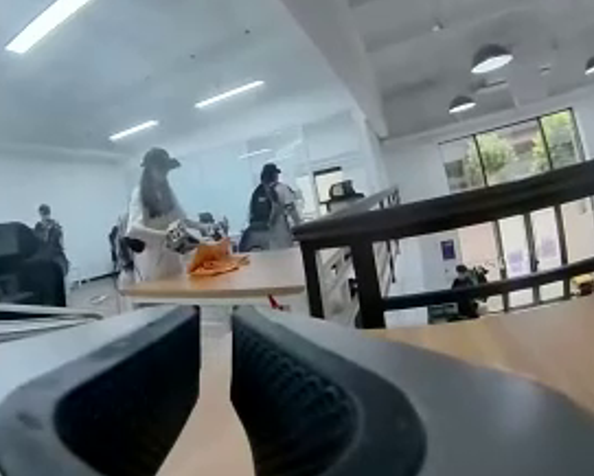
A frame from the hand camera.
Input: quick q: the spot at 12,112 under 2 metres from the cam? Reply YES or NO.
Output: NO.
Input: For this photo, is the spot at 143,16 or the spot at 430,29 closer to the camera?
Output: spot at 143,16
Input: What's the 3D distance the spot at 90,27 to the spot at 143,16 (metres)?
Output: 0.73
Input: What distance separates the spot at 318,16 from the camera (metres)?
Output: 1.87
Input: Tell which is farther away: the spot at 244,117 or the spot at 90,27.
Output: spot at 244,117
